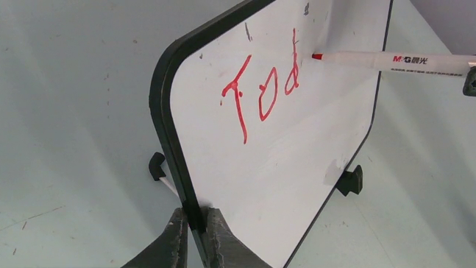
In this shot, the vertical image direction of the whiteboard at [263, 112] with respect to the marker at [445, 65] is down.
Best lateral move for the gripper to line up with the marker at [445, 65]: right.
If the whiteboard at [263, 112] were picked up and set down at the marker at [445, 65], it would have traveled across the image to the right.
